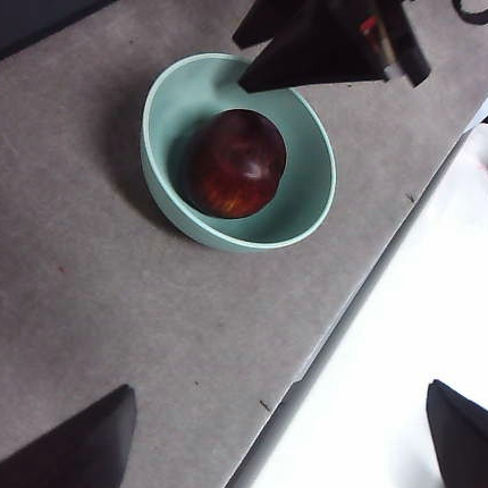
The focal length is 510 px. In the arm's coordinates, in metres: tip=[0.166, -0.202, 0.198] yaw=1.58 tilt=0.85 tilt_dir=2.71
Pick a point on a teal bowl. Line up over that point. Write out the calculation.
Teal bowl: pixel (198, 87)
Where the gripper would land: (138, 447)
Gap right in the picture ~ 0.008 m
Gap up in the picture ~ 0.205 m
Picture right, in the arm's axes = (cos(yaw), sin(yaw)) = (cos(1.58), sin(1.58)) = (-0.009, 1.000)
Picture up, in the arm's axes = (-sin(yaw), cos(yaw)) = (-1.000, -0.009)
Move = gap right * picture right + gap up * picture up = 0.008 * (-0.009, 1.000) + 0.205 * (-1.000, -0.009) = (-0.205, 0.006) m
New position = tip + move = (0.166, -0.202) + (-0.205, 0.006) = (-0.039, -0.196) m
Distance to move = sqrt((-0.205)**2 + 0.006**2) = 0.205 m
Lined up before the move (within 0.02 m)? 0.205 >= 0.02, so no
